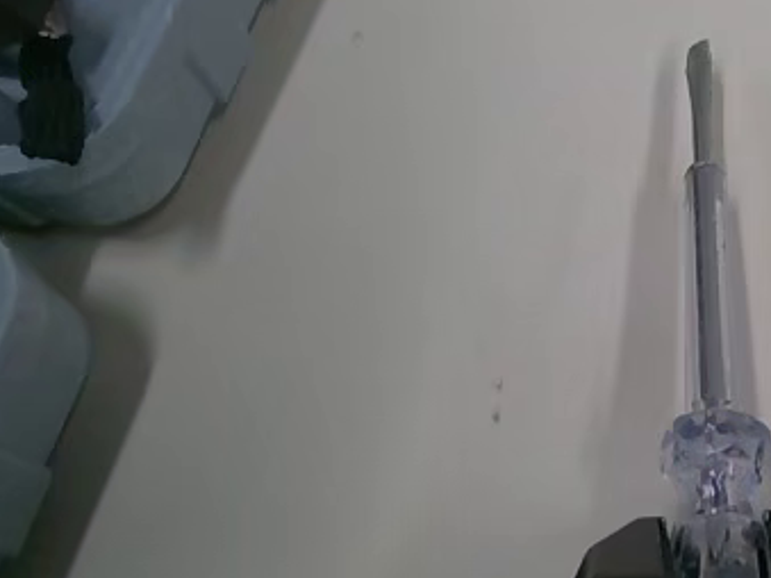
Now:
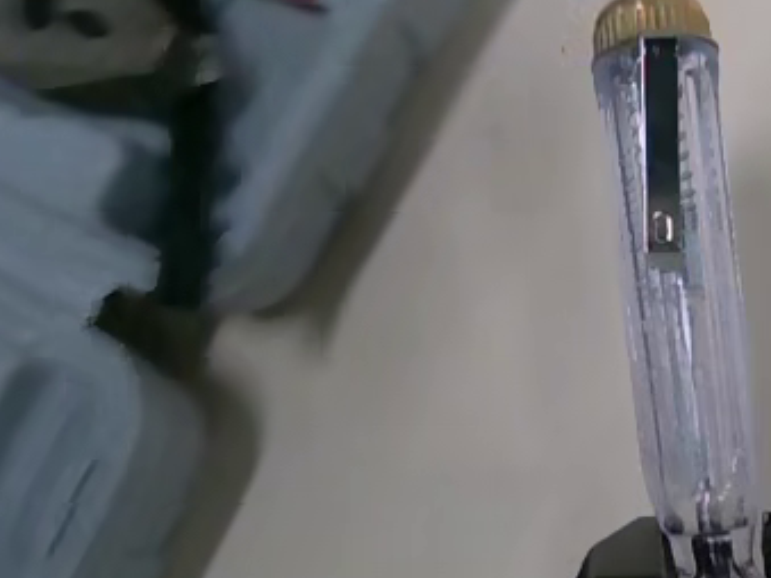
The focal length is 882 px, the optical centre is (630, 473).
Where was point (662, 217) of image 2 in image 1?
moved
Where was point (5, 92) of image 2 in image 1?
out of view
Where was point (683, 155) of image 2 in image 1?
moved
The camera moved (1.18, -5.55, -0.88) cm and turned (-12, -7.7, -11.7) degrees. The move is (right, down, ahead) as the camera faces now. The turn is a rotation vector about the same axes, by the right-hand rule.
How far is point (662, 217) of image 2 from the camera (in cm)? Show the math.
In image 1: it moved, so can't triangulate
Depth ≈ 9.1 cm
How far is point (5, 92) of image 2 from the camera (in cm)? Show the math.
In image 1: out of view, so can't triangulate
Depth ≈ 14.6 cm
